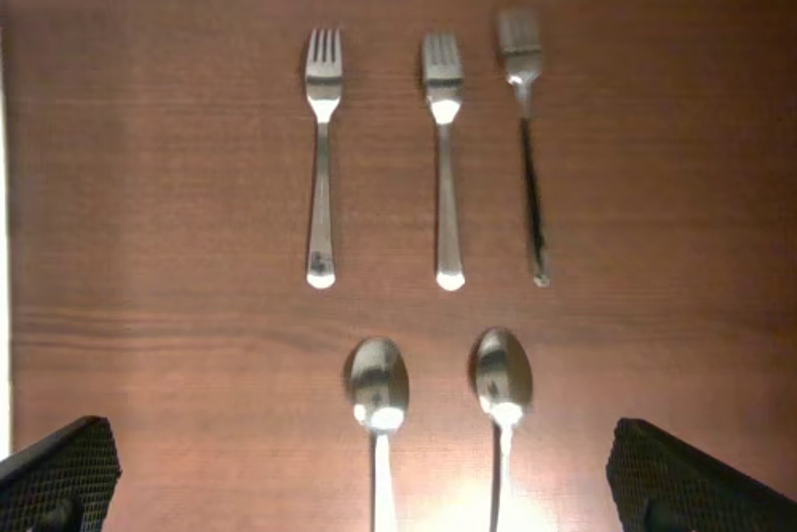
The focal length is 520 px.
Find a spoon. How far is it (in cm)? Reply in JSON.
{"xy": [379, 377], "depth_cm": 37.5}
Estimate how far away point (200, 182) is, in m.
0.382
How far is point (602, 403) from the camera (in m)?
0.384
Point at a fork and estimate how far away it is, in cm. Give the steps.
Location: (325, 39)
Opposite edges: (323, 29), (323, 288)
Size in pixels = 288 - 29 = 259 px
Real size ≈ 19.5 cm
Distance from the camera = focal length · real size / size in pixels = 520 · 19.5 / 259 = 39.2 cm
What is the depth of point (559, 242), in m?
0.391
